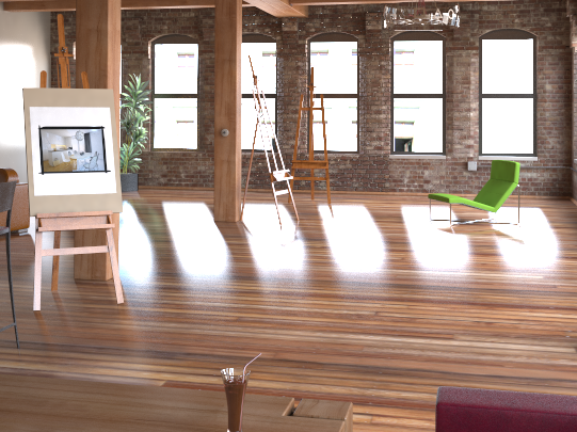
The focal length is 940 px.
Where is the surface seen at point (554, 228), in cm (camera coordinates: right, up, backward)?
(322, -14, -1183)

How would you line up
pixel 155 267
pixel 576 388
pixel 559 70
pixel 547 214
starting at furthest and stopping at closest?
1. pixel 559 70
2. pixel 547 214
3. pixel 155 267
4. pixel 576 388

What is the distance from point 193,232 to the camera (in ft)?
36.3

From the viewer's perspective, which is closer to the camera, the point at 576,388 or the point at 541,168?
the point at 576,388

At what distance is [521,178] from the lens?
635 inches

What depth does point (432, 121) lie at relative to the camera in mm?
16435

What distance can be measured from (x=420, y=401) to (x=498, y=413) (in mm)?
2119

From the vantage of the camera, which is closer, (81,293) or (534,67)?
(81,293)

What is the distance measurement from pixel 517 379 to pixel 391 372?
2.13 feet

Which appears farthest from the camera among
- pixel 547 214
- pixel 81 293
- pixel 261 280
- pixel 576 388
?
pixel 547 214

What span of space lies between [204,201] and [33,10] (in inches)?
174

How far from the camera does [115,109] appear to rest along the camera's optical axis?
25.7 ft

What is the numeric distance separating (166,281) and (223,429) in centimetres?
536

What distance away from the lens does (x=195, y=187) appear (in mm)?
17206

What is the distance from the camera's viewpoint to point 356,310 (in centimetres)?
681

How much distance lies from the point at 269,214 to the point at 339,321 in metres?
6.64

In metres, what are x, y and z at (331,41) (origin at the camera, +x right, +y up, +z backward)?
(0.76, 3.10, -16.63)

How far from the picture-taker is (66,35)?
56.9 ft

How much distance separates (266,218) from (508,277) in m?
4.88

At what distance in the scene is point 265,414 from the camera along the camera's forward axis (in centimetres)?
270

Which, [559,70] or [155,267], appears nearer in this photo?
[155,267]

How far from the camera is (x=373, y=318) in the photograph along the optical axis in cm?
658

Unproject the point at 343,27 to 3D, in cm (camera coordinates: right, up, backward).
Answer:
(98, 329, -1635)
